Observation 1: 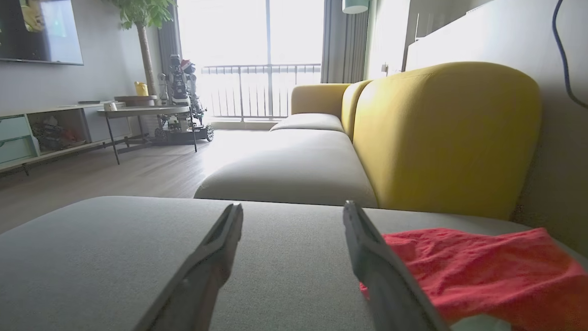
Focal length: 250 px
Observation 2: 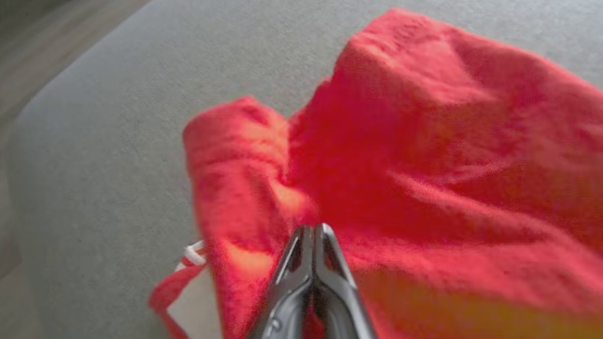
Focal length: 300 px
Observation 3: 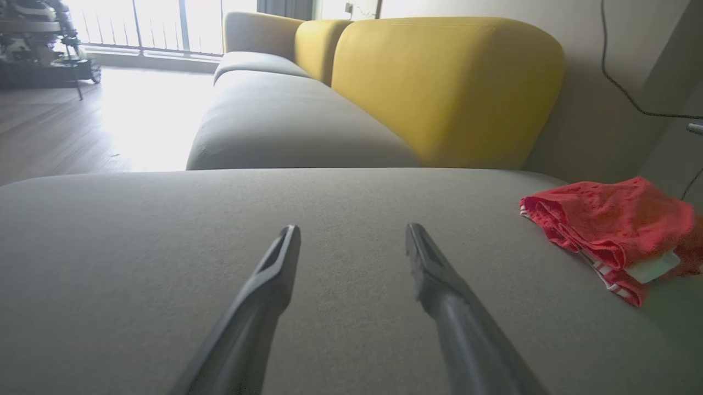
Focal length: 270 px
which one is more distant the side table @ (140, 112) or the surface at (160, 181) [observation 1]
side table @ (140, 112)

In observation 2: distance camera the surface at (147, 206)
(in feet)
0.7

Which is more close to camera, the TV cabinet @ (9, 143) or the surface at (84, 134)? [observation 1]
TV cabinet @ (9, 143)

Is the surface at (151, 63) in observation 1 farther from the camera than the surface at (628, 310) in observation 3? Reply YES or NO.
YES.

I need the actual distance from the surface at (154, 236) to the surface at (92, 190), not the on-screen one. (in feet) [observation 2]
0.3

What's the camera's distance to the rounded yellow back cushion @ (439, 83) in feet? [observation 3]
2.3

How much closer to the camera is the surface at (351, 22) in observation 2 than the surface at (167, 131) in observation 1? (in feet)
9.1

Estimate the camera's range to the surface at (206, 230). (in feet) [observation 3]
0.9

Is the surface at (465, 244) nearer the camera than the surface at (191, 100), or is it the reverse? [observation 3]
surface at (465, 244)

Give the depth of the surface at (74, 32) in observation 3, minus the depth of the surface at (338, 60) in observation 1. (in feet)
-5.8

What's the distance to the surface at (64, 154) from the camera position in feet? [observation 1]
8.0

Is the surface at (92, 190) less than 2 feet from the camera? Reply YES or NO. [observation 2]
YES.

